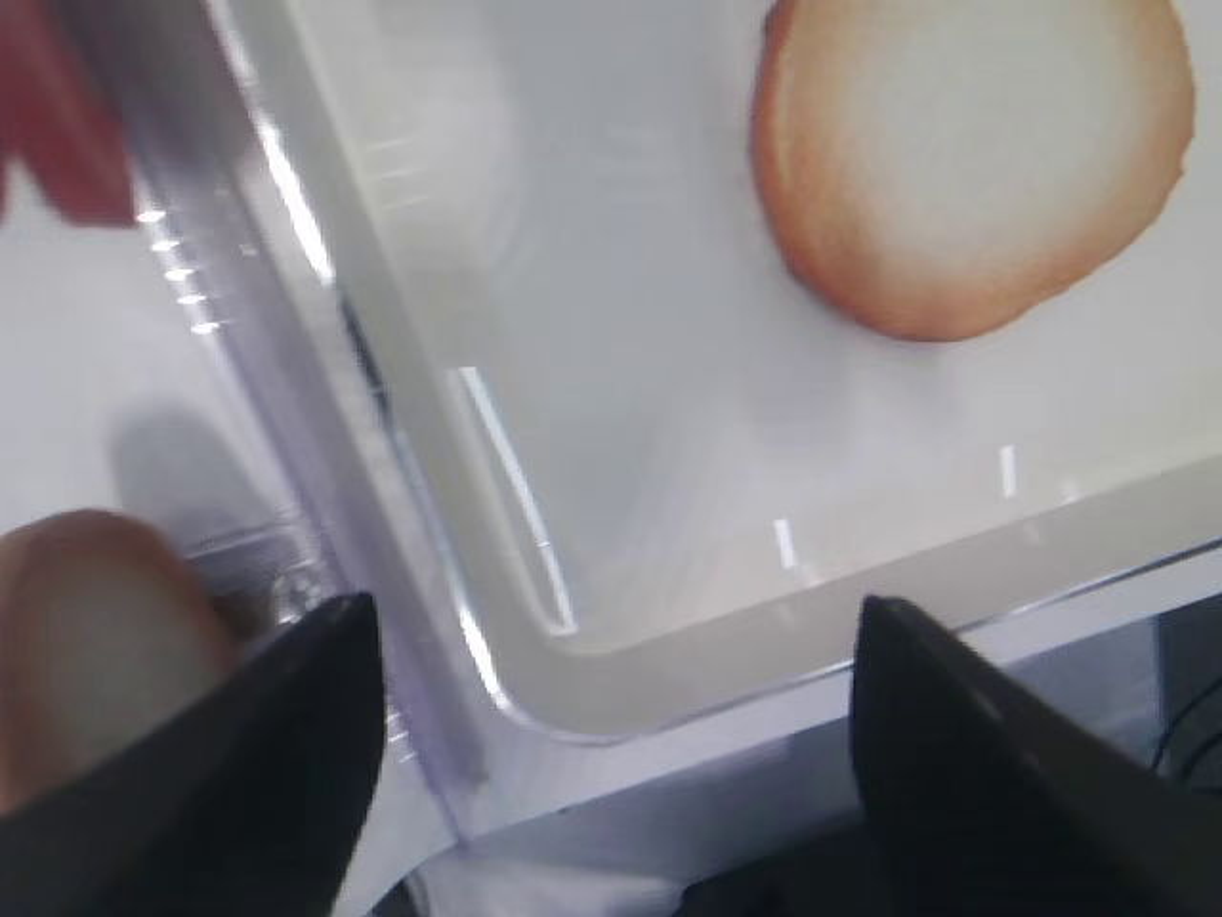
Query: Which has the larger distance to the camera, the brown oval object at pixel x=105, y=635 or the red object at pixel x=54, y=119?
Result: The brown oval object.
